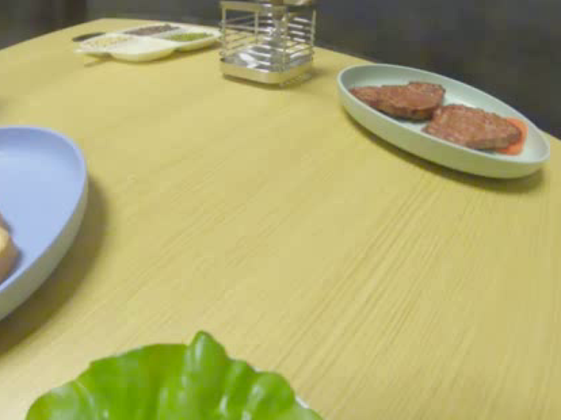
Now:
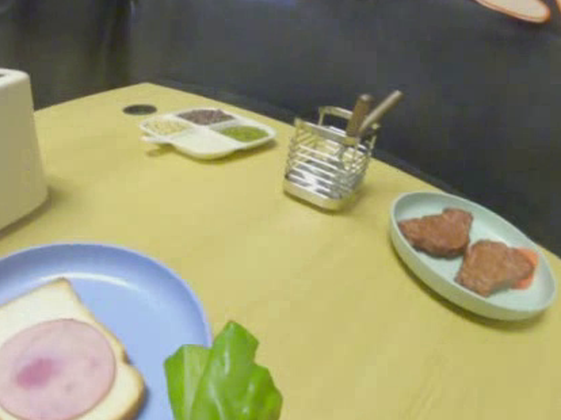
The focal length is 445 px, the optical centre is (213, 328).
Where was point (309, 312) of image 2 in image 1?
[237, 173]
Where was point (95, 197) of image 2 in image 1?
[21, 105]
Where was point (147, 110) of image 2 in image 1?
[94, 35]
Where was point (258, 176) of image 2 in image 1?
[197, 69]
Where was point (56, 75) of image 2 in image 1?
[10, 28]
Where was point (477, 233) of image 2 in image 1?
[449, 101]
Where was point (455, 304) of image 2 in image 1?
[426, 159]
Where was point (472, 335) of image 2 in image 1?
[453, 194]
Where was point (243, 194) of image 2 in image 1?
[178, 84]
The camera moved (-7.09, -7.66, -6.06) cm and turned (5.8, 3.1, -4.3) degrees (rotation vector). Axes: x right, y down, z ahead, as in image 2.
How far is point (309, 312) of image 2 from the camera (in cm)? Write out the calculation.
Same point in image 1: (237, 173)
Lens distortion: too large to triangulate
Depth by eye ≈ 36.2 cm
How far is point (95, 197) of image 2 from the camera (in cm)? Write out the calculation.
Same point in image 1: (21, 105)
Lens distortion: too large to triangulate
Depth by eye ≈ 45.0 cm
